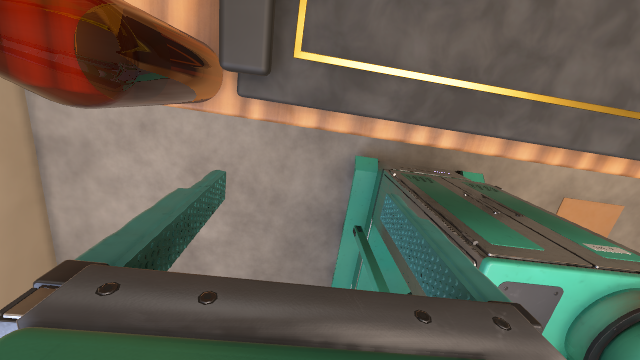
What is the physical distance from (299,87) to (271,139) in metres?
0.797

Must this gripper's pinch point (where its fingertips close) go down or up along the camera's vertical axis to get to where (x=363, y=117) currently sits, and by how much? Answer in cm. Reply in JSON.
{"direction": "up", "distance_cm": 9.1}

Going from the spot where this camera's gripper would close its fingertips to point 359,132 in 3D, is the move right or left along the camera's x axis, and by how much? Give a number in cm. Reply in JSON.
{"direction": "right", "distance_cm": 6.1}

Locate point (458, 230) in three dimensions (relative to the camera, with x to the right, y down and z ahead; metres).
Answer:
(0.253, 0.092, 0.463)

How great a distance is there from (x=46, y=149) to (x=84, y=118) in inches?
8.66

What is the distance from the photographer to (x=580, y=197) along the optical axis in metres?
1.219

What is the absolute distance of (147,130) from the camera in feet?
3.375

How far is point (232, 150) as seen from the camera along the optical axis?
1.070 metres

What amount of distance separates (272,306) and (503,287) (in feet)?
1.445

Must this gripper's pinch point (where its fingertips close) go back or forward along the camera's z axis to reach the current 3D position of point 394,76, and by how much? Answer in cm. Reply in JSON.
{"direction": "forward", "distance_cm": 8.3}

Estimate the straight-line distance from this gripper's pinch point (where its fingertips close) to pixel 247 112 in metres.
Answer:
0.158

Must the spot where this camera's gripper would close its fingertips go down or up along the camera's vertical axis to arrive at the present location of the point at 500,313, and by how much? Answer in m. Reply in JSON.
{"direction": "down", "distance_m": 0.028}

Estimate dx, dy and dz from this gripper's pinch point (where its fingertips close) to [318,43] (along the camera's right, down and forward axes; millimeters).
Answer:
(9, -162, 69)

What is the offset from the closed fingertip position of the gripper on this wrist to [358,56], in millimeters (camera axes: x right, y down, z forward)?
(54, -151, 75)

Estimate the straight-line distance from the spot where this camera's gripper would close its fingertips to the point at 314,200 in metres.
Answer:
0.955

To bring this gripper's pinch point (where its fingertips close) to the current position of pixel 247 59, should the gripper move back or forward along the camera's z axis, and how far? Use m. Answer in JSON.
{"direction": "forward", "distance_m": 0.047}

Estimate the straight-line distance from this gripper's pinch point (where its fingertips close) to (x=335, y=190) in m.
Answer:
0.945

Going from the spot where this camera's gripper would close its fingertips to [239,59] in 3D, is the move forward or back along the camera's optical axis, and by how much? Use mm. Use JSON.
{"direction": "forward", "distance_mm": 47}

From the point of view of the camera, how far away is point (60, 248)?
117.4 cm

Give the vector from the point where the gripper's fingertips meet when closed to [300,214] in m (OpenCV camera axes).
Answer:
(-0.080, 0.147, 0.970)
